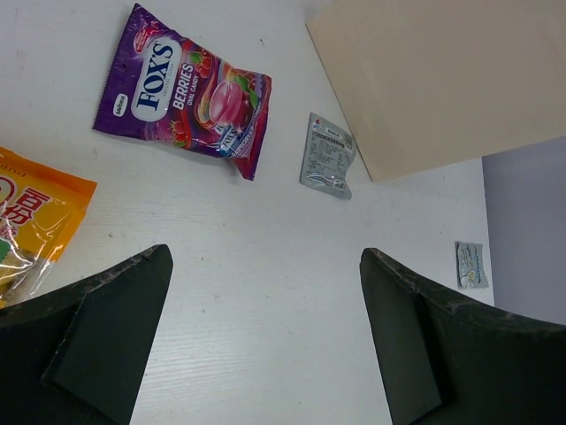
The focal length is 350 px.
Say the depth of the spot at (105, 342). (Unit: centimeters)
about 9.6 cm
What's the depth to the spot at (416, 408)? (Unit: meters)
about 0.091 m
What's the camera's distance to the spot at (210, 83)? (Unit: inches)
about 14.6 in
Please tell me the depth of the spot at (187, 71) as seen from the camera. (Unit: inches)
about 14.2 in
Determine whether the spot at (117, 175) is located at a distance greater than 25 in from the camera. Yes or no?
no
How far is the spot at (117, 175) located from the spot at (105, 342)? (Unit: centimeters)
about 27.2 cm
